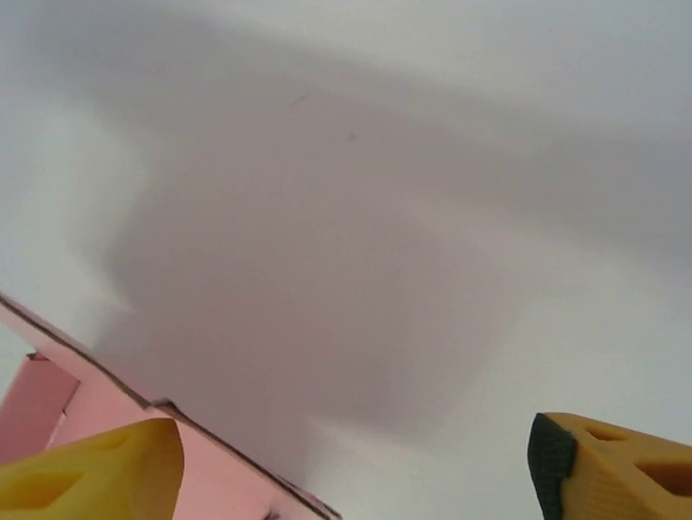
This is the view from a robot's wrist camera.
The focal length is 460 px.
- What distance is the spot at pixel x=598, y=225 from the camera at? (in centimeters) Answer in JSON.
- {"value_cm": 21.0}
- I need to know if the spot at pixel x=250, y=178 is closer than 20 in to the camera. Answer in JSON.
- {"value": true}
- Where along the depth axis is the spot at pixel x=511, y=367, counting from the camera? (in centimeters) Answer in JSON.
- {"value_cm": 20.9}
